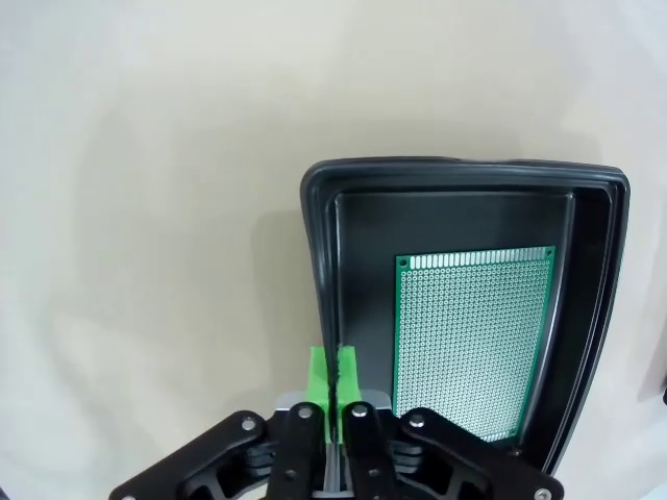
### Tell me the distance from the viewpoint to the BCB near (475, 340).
about 6.8 in

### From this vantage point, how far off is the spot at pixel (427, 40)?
about 5.2 in

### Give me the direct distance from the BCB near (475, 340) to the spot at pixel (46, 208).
about 8.5 in

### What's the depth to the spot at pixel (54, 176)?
about 5.3 in

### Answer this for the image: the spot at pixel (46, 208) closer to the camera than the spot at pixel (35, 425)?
yes

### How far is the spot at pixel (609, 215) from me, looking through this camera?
about 5.3 in

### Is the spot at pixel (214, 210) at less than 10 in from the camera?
yes

